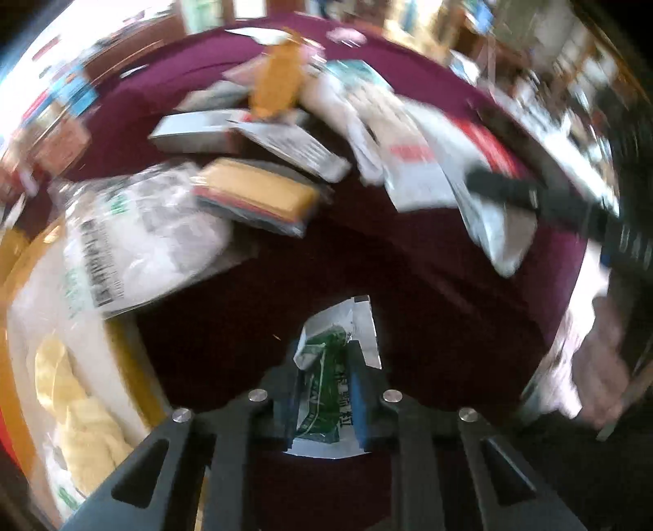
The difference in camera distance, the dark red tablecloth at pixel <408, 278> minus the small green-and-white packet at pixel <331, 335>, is 4.9 cm.
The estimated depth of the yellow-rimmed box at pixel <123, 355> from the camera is 10.5 cm.
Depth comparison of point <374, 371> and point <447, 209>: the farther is point <447, 209>.
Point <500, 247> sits 10.1 cm from the camera.
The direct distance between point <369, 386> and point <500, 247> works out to 9.2 cm.
